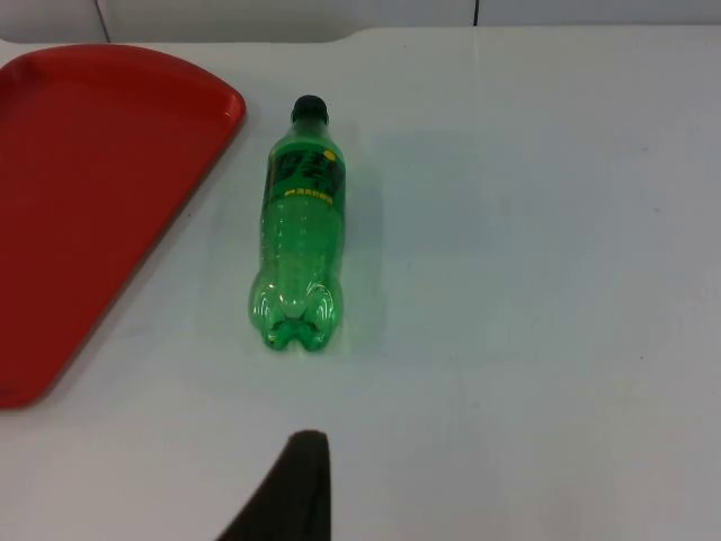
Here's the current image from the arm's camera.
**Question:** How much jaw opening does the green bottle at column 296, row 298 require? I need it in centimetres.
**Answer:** 5.7

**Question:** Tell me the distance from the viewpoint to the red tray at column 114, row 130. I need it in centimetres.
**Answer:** 62.6

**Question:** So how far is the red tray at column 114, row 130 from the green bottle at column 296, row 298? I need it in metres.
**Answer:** 0.300

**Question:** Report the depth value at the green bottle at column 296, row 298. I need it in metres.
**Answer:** 0.441

